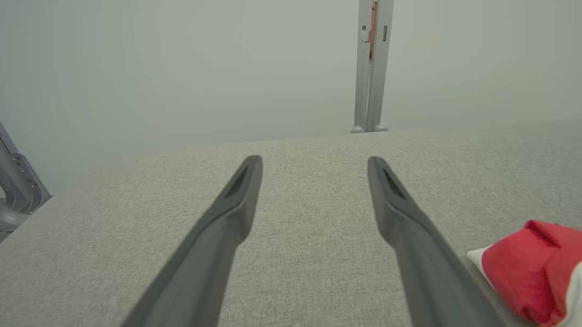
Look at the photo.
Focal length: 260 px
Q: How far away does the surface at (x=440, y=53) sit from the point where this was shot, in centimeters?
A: 61.9 cm
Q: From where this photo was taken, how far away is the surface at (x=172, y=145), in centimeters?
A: 75.5 cm
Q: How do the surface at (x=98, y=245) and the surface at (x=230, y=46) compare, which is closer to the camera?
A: The surface at (x=98, y=245)
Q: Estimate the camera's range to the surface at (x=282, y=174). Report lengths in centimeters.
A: 32.7 cm
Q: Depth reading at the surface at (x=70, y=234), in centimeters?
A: 28.3 cm
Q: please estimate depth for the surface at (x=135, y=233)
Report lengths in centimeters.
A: 27.0 cm
